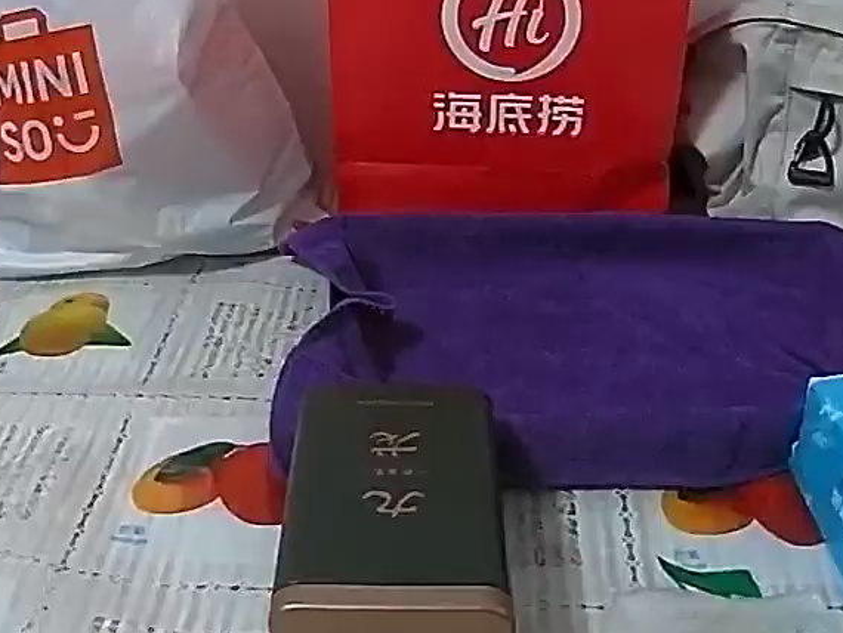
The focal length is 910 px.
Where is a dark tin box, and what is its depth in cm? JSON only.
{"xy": [395, 550], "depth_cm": 30.1}
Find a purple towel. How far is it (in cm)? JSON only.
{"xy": [595, 343], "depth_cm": 50.9}
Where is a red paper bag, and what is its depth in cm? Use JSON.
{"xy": [513, 18], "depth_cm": 52.3}
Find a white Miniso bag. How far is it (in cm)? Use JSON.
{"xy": [62, 33], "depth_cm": 43.2}
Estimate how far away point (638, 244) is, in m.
0.574
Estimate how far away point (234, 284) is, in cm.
55.2
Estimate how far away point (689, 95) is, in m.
0.614
